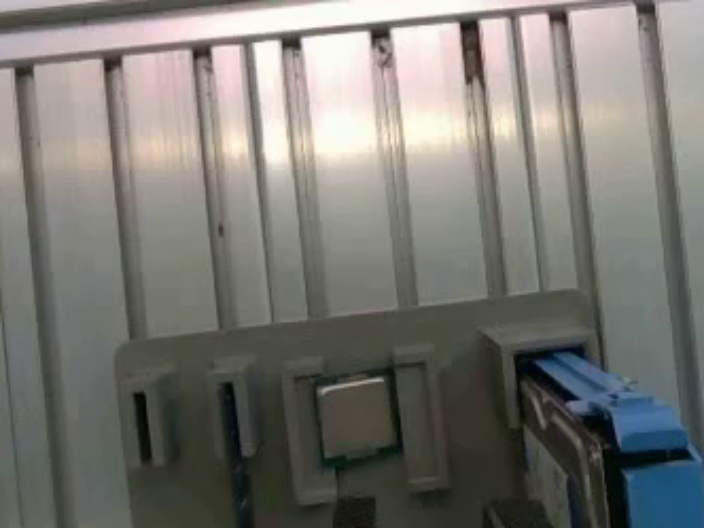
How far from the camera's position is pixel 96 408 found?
1.236 ft

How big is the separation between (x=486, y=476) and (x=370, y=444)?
0.172 ft

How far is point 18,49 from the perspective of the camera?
0.372m

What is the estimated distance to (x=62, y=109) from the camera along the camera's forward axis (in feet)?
1.226

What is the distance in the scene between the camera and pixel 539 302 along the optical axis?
0.363 m

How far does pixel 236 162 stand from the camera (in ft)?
1.222

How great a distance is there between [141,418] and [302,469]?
6.9 centimetres

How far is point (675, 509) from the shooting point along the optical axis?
0.212m

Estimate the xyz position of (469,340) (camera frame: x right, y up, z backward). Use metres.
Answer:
(0.051, -0.032, -0.362)

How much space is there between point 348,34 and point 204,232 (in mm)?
108

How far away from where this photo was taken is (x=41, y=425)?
1.238 feet

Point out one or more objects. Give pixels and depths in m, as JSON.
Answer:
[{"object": "holder", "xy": [437, 342], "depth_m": 0.362}, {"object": "square processor chip", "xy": [357, 414], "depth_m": 0.356}]

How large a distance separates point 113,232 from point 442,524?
191mm

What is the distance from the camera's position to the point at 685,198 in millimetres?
368

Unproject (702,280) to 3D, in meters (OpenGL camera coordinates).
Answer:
(0.156, -0.008, -0.369)
